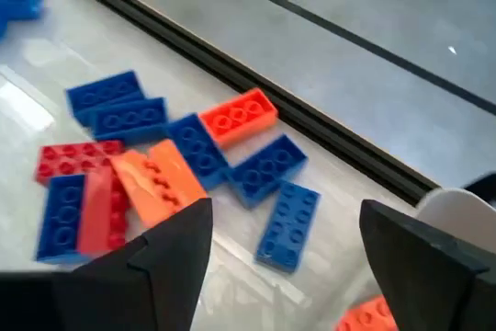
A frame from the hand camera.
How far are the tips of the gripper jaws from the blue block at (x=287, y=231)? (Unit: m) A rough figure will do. around 0.12 metres
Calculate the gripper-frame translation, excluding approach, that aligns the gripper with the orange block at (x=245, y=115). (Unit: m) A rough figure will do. left by 0.02 metres, then up by 0.00 metres
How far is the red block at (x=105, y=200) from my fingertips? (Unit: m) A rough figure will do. around 0.16 metres
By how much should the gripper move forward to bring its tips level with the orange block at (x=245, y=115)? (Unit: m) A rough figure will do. around 0.17 metres
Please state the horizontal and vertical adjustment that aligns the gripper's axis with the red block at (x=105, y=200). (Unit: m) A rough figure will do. left by 0.12 metres, then down by 0.05 metres
